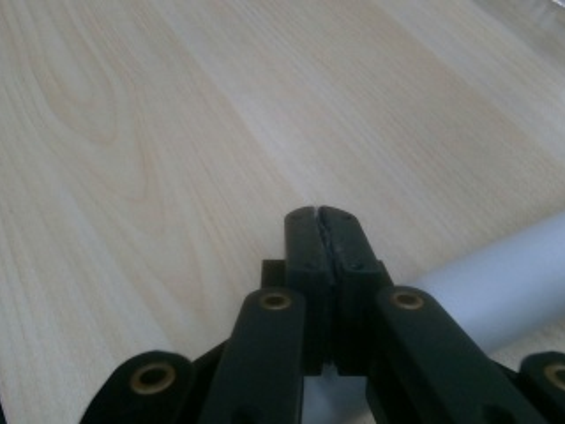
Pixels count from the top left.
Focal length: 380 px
I want to know how far pixel <246, 382> is from the camera. In inches, please.
2.1 in.
What's the depth to pixel <136, 299> in inches?
4.8 in.
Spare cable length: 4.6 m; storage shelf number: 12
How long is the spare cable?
4.6 m
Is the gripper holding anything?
No, its jaws are closed with nothing visible between them.
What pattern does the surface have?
Wood grain
Depth-wise, pixel <20, 64> or the stick @ <553, 257>: which comes first?
The stick @ <553, 257>.
More than 12 in between the camera and pixel <18, 122>?
No.
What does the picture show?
A black robot gripper with its jaws closed is above a pale wood-grain surface, with a smooth whitish cylindrical object beneath it.
